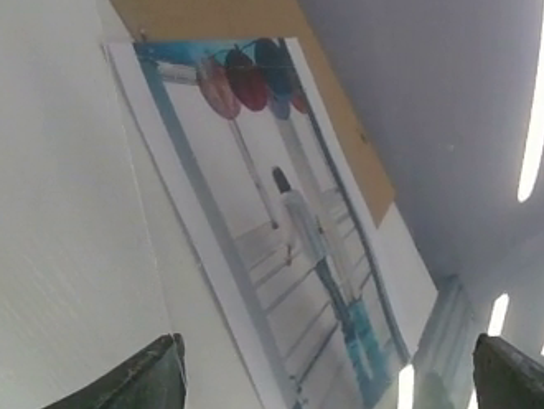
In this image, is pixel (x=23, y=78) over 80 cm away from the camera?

Nope.

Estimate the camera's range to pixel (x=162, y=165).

About 51 cm.

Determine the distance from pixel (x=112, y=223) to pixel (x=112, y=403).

About 37 cm.

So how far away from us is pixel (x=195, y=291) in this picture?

About 50 cm.

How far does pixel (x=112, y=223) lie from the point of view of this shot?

About 46 cm.

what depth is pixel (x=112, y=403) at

About 10 cm.

